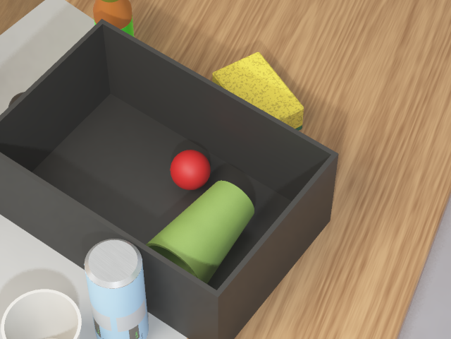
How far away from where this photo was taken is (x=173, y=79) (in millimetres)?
1338

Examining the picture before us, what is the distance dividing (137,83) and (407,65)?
12.56 inches

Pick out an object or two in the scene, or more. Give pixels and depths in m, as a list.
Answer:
- ball (190, 169): 1.336 m

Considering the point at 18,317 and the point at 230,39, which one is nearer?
the point at 18,317

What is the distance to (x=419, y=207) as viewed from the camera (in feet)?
4.459

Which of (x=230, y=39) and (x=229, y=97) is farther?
(x=230, y=39)

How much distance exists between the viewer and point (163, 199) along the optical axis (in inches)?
53.57

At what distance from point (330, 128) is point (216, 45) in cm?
17.6

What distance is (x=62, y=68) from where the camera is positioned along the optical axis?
1325 mm

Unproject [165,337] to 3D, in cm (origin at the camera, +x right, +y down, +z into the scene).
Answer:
(-5.9, 16.7, 126.8)

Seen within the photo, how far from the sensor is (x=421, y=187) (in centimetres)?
137.4

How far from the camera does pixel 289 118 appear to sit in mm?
1387

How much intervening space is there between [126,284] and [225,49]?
423mm

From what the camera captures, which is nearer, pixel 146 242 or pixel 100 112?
pixel 146 242

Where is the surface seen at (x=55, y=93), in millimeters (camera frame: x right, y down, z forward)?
(-179, -80, 1339)

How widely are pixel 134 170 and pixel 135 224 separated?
70 millimetres

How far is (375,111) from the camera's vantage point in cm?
143.4

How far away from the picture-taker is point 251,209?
4.268 ft
